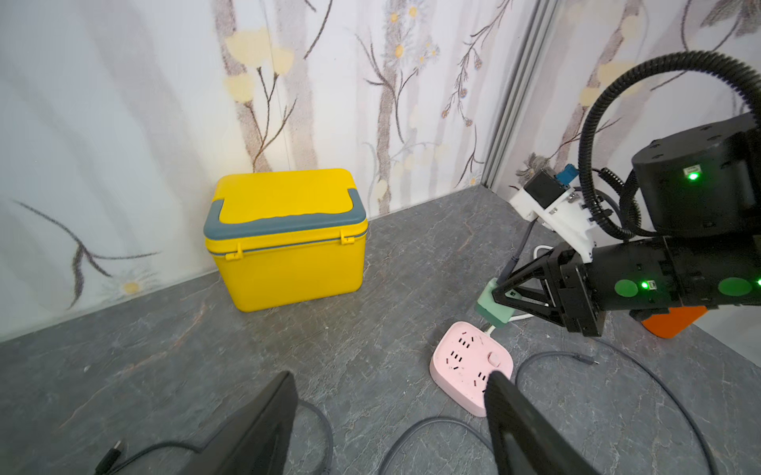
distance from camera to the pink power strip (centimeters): 37
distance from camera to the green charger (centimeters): 32
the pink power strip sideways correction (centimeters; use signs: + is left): -11
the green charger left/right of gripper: right
